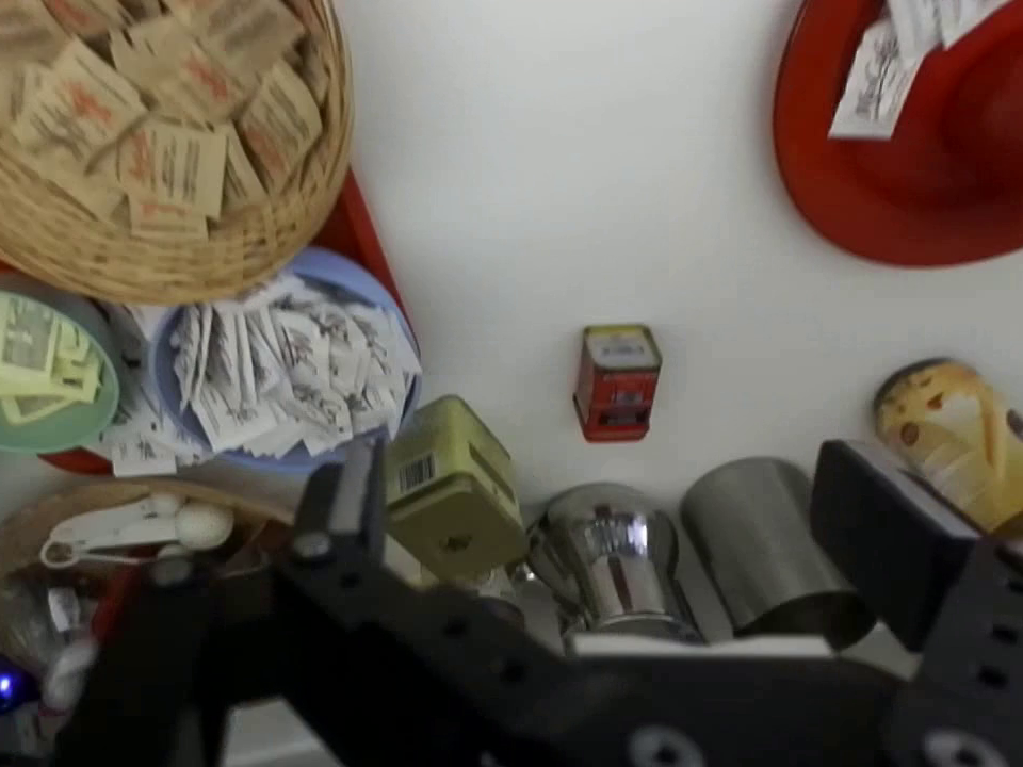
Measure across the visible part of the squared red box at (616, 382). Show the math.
Real span: about 8.1 cm
Opposite edges: (608, 442), (625, 324)
Span in pixels = sqrt((625 - 608)^2 + (442 - 324)^2) = 119 px
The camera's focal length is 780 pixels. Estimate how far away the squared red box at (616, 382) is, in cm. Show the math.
Depth = focal length * real span / span in pixels = 780 * 8.1 / 119 = 53.1 cm
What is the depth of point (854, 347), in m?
0.544
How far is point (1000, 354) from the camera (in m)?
0.554
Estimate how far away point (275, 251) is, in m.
0.433
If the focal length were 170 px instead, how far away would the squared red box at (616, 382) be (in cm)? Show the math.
Depth = focal length * real span / span in pixels = 170 * 8.1 / 119 = 11.6 cm
